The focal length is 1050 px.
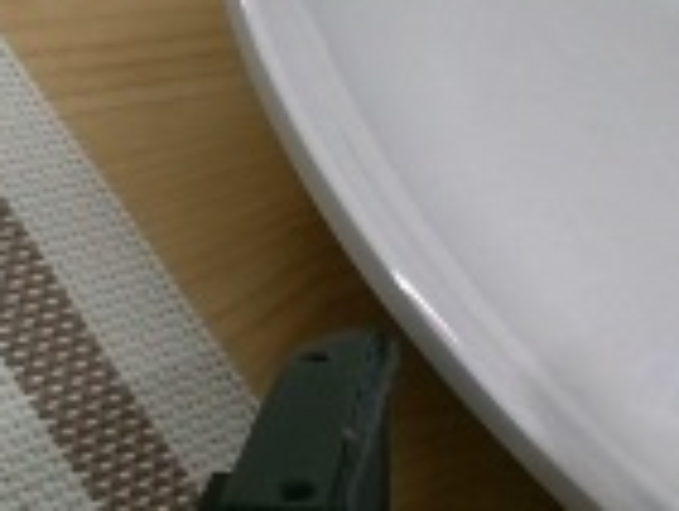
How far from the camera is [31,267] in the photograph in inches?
5.25

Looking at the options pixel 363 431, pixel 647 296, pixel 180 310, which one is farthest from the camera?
pixel 647 296

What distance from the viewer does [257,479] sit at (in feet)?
0.24

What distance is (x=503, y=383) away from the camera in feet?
0.31

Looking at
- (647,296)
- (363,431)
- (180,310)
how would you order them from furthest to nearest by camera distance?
(647,296), (180,310), (363,431)

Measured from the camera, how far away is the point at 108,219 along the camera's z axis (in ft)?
0.47

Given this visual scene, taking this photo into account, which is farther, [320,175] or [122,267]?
[122,267]

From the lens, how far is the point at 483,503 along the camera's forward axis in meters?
0.14

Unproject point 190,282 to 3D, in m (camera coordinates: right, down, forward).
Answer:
(-0.019, 0.004, 0.143)

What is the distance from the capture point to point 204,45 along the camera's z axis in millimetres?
176

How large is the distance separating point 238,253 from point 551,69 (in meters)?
0.07

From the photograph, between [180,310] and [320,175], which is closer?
[320,175]

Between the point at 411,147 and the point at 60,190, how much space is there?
49 mm

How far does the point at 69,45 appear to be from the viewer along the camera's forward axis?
0.16 metres

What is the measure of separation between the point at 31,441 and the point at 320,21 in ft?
0.22

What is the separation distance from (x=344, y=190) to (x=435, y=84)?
0.07 metres

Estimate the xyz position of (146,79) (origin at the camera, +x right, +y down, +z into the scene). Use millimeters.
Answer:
(-28, -26, 164)

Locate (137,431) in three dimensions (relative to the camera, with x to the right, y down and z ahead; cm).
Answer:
(-2.3, 2.1, 12.4)

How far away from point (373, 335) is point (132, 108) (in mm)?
76

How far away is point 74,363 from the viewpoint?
0.416 feet

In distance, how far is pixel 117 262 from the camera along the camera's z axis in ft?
0.46

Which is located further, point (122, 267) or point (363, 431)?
point (122, 267)
